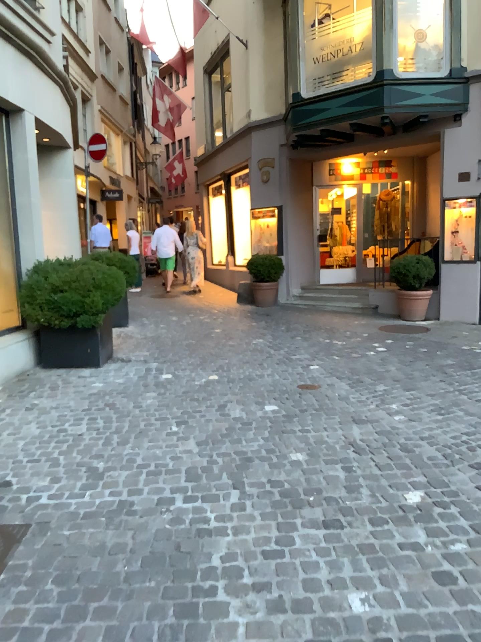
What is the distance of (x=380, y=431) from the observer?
3650 millimetres

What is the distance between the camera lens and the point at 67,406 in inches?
165

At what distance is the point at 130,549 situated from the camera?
2.30 m

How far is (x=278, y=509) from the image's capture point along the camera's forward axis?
261 centimetres

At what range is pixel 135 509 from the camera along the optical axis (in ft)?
8.65

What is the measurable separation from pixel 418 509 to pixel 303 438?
1029 mm

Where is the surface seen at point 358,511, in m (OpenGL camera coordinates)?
(0.57, -0.95, -2.58)

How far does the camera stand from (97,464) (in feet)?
10.4

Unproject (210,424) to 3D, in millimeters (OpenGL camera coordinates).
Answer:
(-207, -782, -3828)

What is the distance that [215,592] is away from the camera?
202cm

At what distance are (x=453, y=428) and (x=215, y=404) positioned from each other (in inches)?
69.3

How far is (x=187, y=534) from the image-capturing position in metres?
2.41

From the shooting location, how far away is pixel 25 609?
6.31ft

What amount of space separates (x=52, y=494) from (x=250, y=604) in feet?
4.41

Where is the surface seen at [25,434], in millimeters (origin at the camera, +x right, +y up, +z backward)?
(-1463, -817, -3668)

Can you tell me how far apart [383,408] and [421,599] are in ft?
7.26
